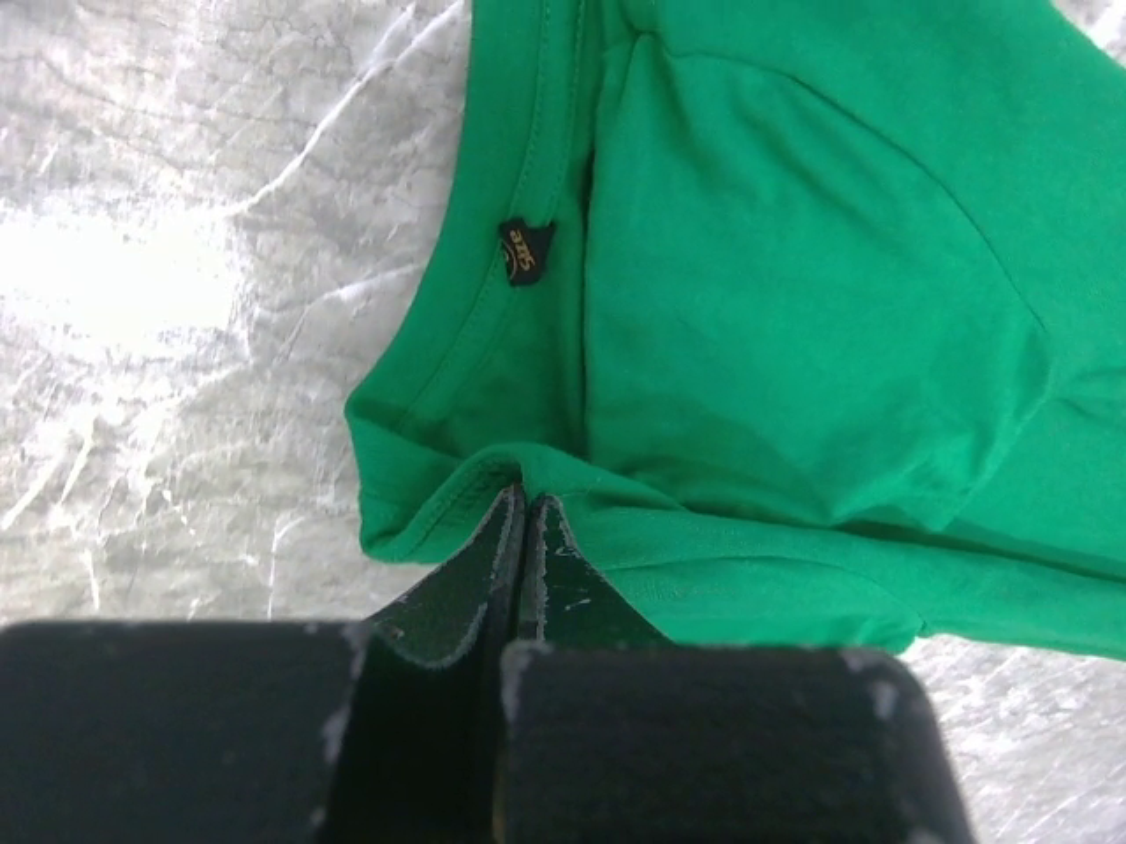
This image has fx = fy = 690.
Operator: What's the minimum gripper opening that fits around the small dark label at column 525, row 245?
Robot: Best guess: 1.2cm.
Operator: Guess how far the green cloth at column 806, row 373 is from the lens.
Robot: It's about 22.5cm away.
